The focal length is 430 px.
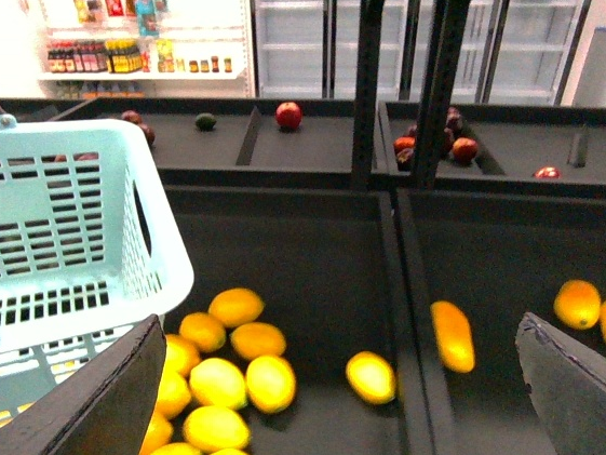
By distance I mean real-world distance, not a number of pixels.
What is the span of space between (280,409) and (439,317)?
276 mm

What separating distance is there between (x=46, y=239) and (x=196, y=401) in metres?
0.270

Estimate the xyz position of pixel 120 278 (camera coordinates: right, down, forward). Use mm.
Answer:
(-226, 63, 528)

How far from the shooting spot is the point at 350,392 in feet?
1.988

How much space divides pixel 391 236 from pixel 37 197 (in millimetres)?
589

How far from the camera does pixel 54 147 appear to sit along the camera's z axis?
0.446 meters

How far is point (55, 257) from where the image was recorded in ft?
1.660

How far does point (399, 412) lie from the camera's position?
0.550m

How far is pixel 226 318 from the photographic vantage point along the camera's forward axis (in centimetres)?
61.4

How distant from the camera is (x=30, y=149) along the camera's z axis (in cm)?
44.2

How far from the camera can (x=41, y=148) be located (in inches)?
17.48

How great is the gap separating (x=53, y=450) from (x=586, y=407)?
9.1 cm

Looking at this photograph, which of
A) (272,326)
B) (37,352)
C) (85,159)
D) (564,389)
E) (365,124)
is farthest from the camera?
(365,124)

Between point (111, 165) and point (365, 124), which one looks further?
point (365, 124)

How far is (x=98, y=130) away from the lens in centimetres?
44.5

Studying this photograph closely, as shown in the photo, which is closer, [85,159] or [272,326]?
[85,159]

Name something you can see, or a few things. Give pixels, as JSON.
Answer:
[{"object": "avocado", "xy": [205, 121]}]

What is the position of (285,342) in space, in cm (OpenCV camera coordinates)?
(-2.7, 17.8, 66.9)
